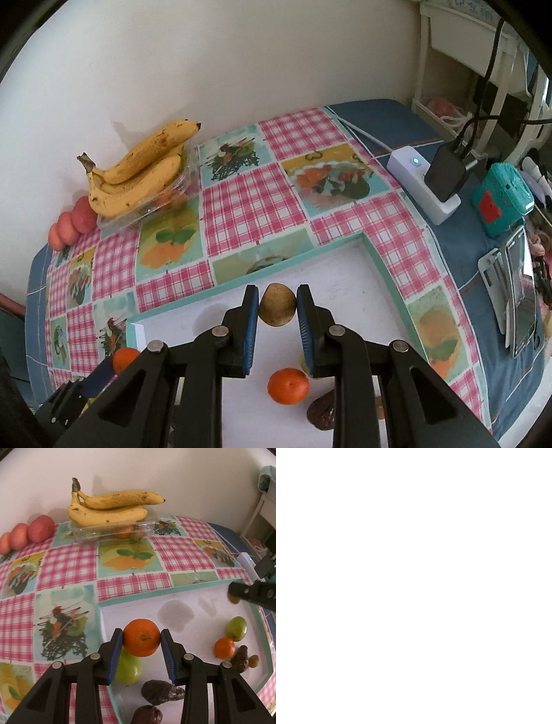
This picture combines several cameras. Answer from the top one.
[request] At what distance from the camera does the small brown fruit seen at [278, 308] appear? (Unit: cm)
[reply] 11.6 centimetres
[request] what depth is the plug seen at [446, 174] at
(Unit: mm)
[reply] 170 millimetres
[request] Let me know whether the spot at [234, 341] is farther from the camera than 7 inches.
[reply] No
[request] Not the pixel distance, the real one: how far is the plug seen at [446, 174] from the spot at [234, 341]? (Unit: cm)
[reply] 25.3 centimetres
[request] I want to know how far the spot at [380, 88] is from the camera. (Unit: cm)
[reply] 34.2 centimetres
